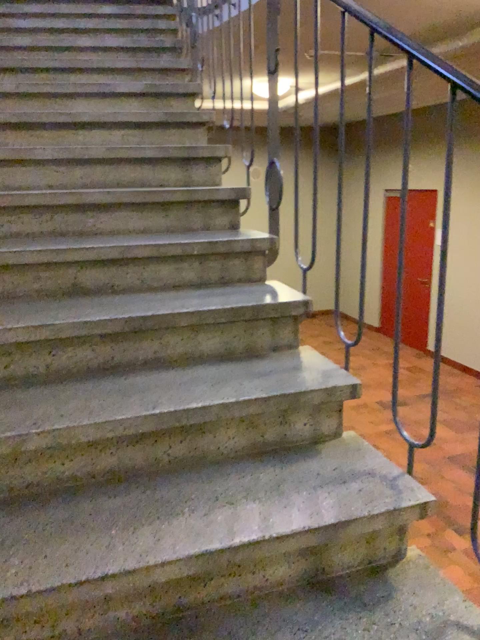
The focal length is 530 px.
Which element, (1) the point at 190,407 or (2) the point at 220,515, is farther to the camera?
(1) the point at 190,407

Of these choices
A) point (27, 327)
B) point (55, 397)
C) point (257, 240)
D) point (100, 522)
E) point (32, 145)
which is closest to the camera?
point (100, 522)

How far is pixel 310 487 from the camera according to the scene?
4.04ft

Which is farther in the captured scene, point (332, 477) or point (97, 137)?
point (97, 137)

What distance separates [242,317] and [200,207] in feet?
2.18

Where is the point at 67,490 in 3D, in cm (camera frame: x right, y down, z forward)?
(-40, 41, 125)

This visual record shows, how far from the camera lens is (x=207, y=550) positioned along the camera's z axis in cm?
104

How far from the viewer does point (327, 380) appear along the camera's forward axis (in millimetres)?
1425

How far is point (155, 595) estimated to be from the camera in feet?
3.52

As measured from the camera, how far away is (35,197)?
202 cm

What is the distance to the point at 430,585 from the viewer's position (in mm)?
1153

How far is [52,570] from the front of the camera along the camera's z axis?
3.23 feet

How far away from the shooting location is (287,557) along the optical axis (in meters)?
1.16

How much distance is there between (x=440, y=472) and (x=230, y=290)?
3297 mm

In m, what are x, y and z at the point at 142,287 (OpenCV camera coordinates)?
(-0.33, -0.09, 1.83)

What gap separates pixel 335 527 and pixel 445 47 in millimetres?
3760

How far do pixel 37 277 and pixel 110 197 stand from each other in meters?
0.46

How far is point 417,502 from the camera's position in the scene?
119 centimetres

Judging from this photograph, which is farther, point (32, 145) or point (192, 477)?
point (32, 145)

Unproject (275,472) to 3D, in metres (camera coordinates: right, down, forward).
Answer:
(0.09, 0.39, 1.30)

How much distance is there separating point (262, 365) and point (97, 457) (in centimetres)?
53

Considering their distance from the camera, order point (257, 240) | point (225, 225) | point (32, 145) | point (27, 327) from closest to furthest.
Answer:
point (27, 327), point (257, 240), point (225, 225), point (32, 145)

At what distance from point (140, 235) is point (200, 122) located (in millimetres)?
765
